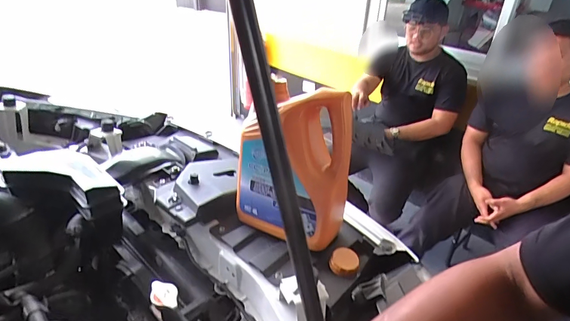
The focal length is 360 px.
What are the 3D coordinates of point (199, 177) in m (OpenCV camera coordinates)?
(-0.185, 0.037, 0.782)

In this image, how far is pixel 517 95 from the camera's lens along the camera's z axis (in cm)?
162.2

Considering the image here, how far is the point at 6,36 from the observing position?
1.32m

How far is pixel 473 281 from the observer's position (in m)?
0.34

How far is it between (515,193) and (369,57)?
1.03 m

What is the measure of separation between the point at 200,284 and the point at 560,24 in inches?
56.85

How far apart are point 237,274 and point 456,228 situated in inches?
48.81

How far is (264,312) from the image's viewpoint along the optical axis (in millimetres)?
631

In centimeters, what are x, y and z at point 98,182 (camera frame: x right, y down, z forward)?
(-38.9, 4.5, 76.0)

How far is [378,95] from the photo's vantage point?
192.8 centimetres

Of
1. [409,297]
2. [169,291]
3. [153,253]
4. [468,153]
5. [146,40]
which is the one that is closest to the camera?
[409,297]

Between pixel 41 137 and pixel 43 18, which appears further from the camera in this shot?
pixel 43 18

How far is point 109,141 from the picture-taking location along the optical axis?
93.2cm

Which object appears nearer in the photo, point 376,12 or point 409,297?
point 409,297

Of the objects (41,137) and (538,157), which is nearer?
(41,137)

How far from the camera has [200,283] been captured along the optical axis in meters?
0.75

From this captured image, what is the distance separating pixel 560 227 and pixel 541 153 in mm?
1310

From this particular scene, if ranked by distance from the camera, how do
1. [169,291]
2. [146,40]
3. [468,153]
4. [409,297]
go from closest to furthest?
[409,297]
[169,291]
[146,40]
[468,153]

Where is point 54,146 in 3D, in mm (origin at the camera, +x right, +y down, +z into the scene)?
(-632, -39, 999)

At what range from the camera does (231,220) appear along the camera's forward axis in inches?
29.70

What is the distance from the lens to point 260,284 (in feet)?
2.03

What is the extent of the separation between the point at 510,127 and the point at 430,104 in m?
0.35

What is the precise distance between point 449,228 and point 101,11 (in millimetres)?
1498
